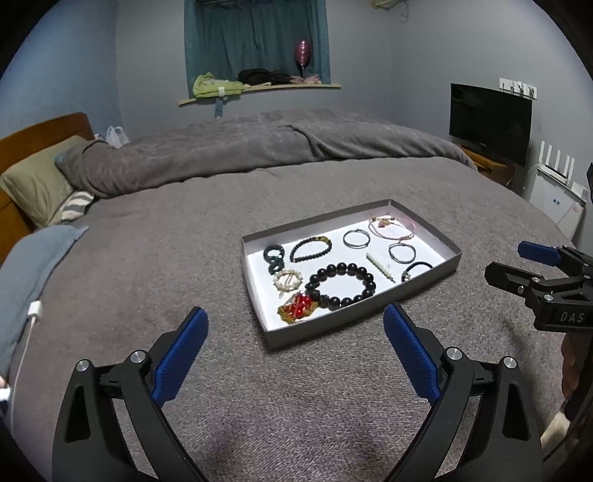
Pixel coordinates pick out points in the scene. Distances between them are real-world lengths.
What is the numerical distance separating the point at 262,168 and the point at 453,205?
0.589m

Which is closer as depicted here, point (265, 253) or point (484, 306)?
point (484, 306)

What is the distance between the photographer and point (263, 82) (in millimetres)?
1836

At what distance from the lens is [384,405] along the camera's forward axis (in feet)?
0.525

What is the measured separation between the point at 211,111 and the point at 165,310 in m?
2.159

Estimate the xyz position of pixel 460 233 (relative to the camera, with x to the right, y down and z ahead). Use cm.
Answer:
(31.5, -2.2, 35.8)

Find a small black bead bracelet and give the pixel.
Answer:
[309,248]

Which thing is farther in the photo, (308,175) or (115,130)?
(115,130)

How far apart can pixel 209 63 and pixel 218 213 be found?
7.989ft

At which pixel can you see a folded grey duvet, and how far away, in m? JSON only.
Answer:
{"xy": [259, 148], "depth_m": 0.725}

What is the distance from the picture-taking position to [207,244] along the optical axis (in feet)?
1.311

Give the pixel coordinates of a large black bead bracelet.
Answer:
(343, 283)

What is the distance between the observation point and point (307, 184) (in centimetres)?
59.5

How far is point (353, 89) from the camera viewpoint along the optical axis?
198.5 centimetres

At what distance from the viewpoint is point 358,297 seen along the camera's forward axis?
262 mm

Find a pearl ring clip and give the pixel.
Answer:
[286, 281]

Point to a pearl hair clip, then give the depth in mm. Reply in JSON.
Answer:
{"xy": [380, 271], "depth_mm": 309}

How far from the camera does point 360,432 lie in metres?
0.142

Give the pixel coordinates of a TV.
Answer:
(489, 122)

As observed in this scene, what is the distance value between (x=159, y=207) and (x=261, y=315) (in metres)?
0.514

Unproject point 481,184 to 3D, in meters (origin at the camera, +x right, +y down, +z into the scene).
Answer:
(0.625, -0.206, 0.564)

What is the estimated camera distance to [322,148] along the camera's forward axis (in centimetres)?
73.3

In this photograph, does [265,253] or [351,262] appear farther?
[265,253]
